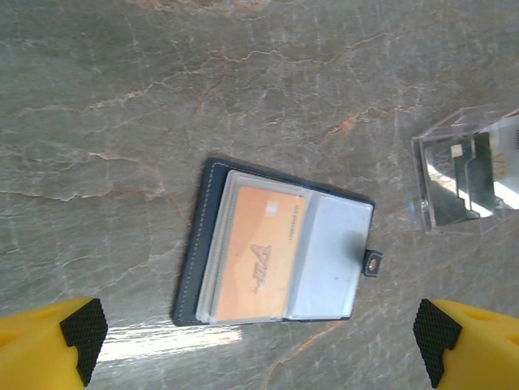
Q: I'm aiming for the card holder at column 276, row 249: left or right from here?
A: right
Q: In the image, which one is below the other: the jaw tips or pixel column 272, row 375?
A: Pixel column 272, row 375 appears below the jaw tips in the image.
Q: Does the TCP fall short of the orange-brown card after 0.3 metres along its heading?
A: no
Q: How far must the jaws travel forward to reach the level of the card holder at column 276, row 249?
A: 0.109 metres along the approach axis.
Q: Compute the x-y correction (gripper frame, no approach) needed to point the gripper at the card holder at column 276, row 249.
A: It's 0.012 metres right and 0.055 metres down.
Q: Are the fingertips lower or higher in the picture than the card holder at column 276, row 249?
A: The fingertips are lower in the picture.
